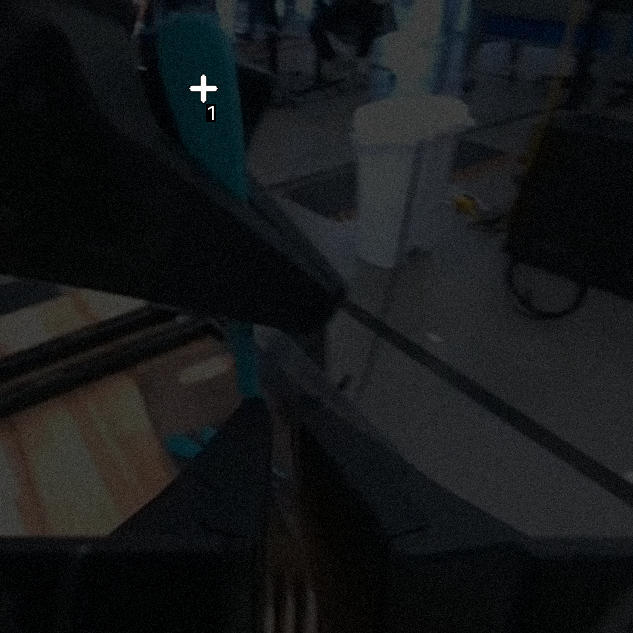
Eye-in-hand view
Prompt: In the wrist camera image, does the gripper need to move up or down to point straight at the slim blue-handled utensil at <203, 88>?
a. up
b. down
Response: a.

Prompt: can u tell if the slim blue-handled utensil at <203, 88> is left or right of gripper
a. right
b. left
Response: b.

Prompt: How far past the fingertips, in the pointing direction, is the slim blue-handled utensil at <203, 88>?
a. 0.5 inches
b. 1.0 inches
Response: b.

